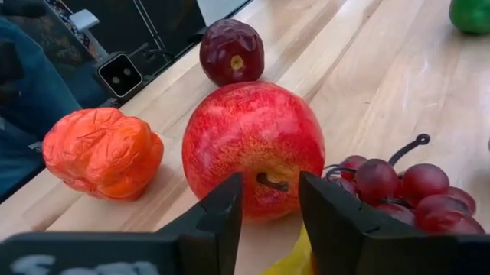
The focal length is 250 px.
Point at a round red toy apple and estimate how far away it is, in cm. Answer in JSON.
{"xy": [256, 145], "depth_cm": 11.0}
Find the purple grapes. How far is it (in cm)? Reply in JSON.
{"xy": [398, 190], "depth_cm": 11.5}
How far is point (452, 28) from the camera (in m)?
0.239
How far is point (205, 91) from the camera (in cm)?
28.7
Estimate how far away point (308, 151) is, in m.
0.116
